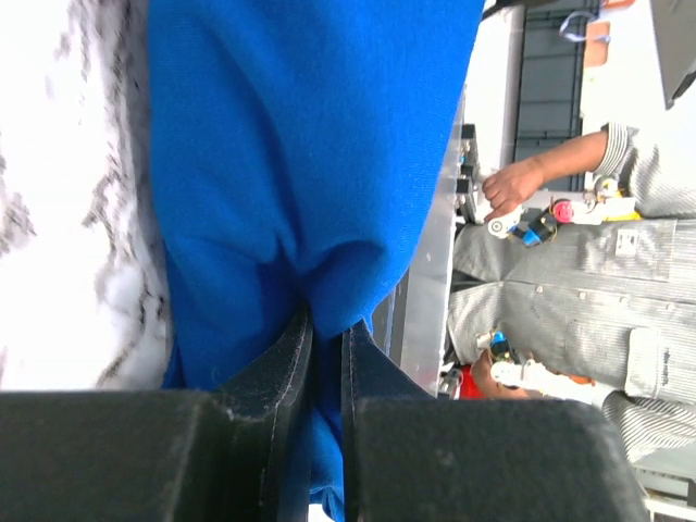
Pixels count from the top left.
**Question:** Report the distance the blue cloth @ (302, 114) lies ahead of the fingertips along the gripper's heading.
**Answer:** Approximately 8mm.

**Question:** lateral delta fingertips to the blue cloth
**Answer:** 5mm left to line up with the blue cloth.

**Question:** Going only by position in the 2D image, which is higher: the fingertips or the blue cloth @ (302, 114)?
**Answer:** In the 2D image, the blue cloth @ (302, 114) appears higher than the fingertips.

